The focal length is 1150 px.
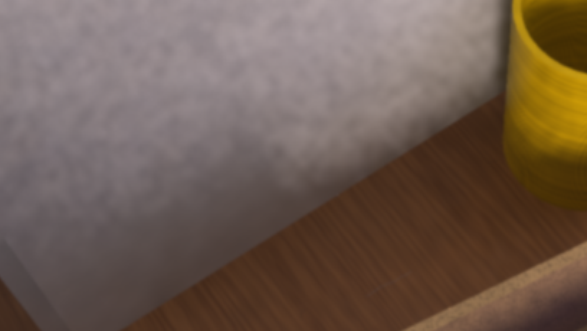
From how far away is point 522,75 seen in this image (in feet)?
1.423

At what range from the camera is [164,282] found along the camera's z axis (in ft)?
1.564

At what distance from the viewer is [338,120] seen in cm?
45.9

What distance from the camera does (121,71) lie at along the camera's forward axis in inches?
14.36

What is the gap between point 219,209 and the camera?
45.8cm

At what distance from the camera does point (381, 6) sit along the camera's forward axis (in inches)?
16.42

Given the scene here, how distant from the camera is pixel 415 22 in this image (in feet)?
1.435

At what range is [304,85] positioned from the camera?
1.402 ft

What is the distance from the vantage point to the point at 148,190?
16.60 inches
